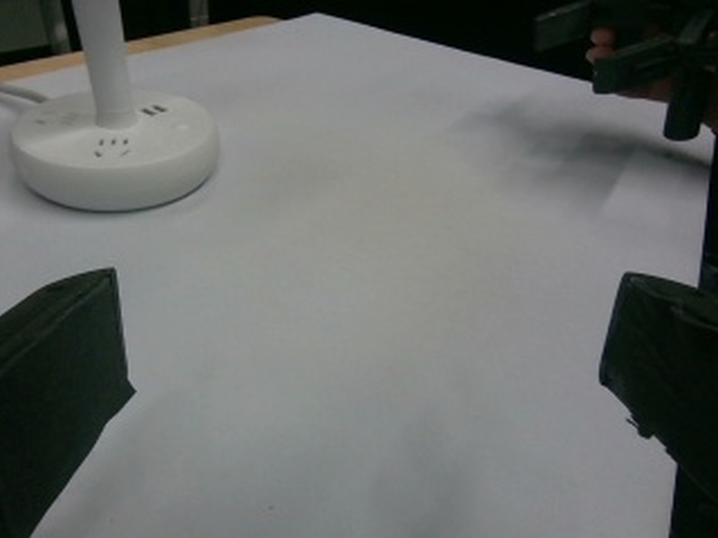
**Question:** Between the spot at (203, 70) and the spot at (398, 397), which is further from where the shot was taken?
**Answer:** The spot at (203, 70)

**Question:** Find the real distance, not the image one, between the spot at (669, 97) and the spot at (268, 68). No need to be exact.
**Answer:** 0.34 m

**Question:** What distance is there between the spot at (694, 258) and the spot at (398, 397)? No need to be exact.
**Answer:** 0.22 m

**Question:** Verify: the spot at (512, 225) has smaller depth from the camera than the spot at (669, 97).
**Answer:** Yes

